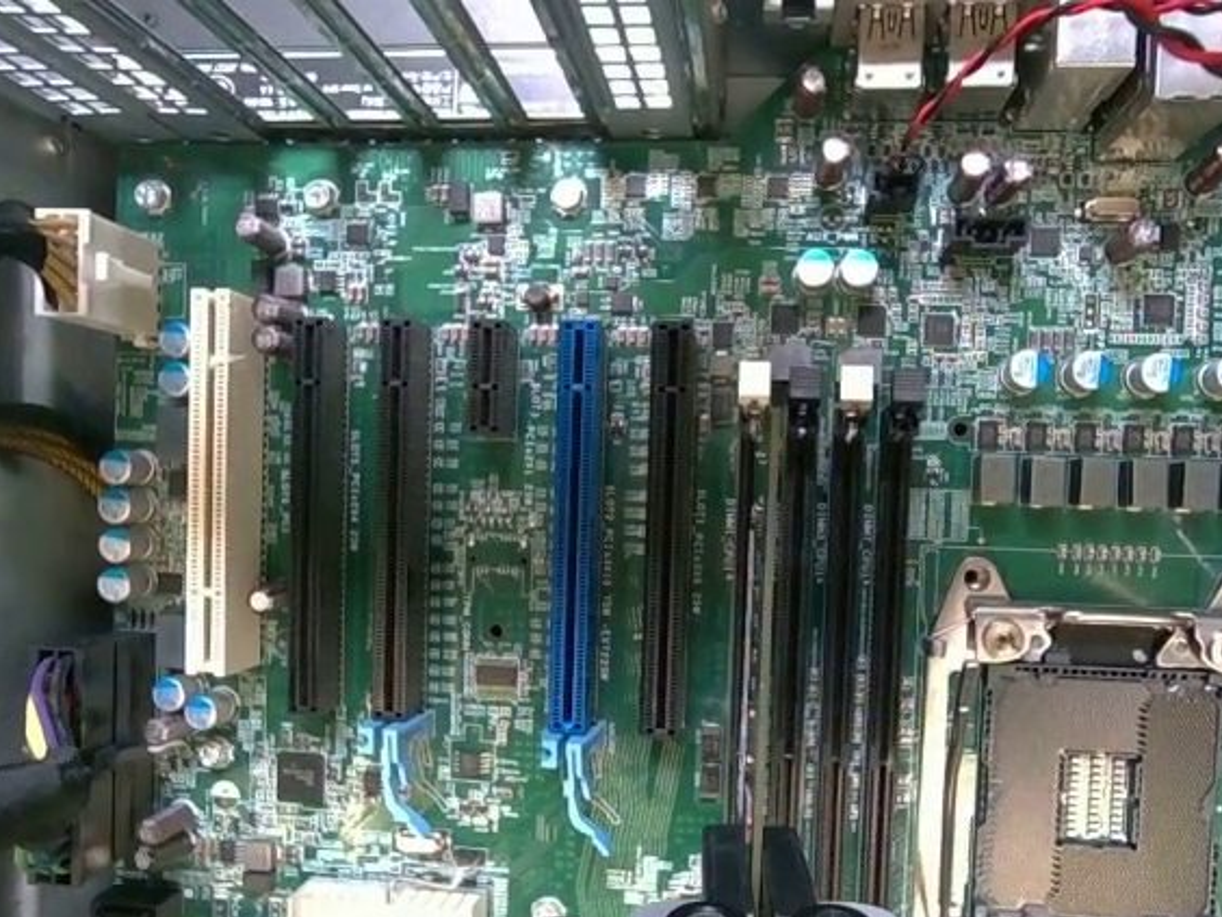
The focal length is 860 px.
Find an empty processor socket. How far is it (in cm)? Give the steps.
Pixel: (1099, 792)
Opposite edges: (982, 794), (1207, 805)
Apparent size = √((1207 − 982)² + (805 − 794)²) = 225 px
Physical size ≈ 4.8 cm
Distance from the camera = focal length × physical size ÷ apparent size = 860 × 4.8 ÷ 225 = 18.3 cm
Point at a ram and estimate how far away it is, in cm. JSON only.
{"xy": [755, 653], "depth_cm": 19.1}
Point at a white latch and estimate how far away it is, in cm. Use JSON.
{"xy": [755, 386], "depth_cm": 17.3}
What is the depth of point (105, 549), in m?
0.196
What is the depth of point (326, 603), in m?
0.196
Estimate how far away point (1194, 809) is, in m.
0.184
